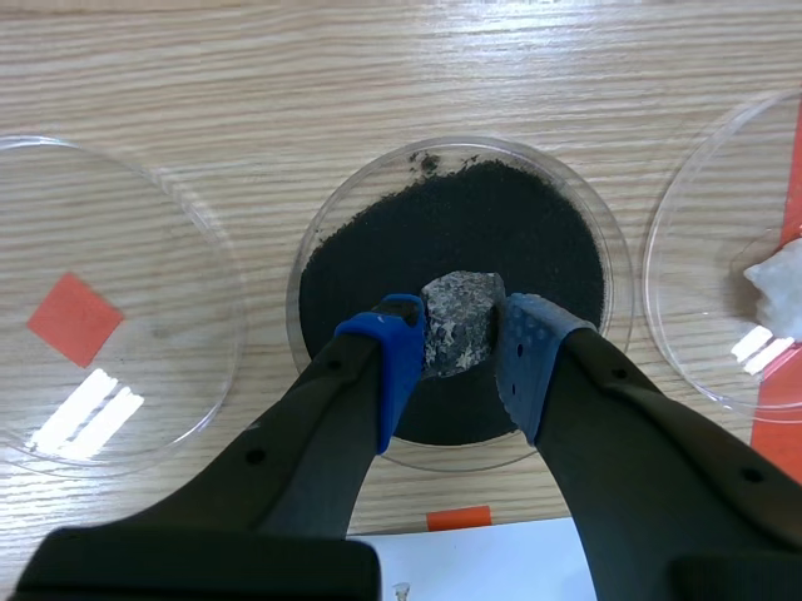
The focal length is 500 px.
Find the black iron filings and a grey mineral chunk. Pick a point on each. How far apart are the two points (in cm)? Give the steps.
Black iron filings: pixel (451, 244), depth: about 13.6 cm
Grey mineral chunk: pixel (459, 322), depth: about 14.4 cm
Gap in the image plane: about 2.2 cm
Depth gap = 14.4 - 13.6 = 0.8 cm
Total distance = sqrt(gap in the image plane^2 + depth gap^2) = sqrt(2.2^2 + 0.8^2) = 2.3 cm
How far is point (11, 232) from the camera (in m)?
0.131
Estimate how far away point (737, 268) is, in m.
0.144
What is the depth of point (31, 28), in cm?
12.0
